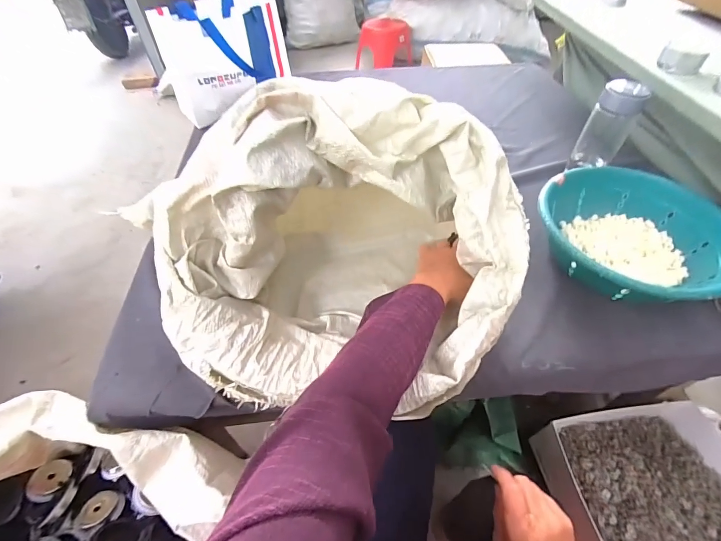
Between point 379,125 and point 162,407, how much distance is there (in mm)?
410

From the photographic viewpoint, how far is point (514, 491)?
1.222 feet

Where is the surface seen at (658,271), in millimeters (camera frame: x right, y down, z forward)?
(455, 1, 538)

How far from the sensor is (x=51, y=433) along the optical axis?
16.41 inches

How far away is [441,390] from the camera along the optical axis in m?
0.35

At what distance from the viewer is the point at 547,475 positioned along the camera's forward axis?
2.293 feet

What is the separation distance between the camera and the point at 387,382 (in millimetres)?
310

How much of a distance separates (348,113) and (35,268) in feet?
4.82

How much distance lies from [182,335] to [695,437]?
966 millimetres

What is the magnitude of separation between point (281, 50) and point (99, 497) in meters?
0.97

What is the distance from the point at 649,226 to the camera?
0.59 meters

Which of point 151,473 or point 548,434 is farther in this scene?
point 548,434

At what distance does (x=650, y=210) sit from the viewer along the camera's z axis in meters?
0.59

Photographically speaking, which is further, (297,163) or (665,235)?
(665,235)

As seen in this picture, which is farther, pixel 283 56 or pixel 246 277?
pixel 283 56

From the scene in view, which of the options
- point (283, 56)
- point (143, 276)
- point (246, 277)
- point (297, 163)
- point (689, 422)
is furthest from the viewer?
point (283, 56)

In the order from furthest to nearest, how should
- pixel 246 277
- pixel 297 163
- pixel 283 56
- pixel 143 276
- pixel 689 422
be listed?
pixel 283 56 > pixel 689 422 > pixel 143 276 > pixel 246 277 > pixel 297 163

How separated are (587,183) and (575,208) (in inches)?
1.80

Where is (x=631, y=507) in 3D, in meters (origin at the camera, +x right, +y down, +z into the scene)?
(0.469, 0.410, 0.610)

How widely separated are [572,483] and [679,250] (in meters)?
0.43

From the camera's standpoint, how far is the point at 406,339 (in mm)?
350

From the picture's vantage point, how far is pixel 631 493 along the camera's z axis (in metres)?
0.62

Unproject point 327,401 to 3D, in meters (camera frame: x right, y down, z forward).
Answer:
(-0.025, 0.099, 0.267)
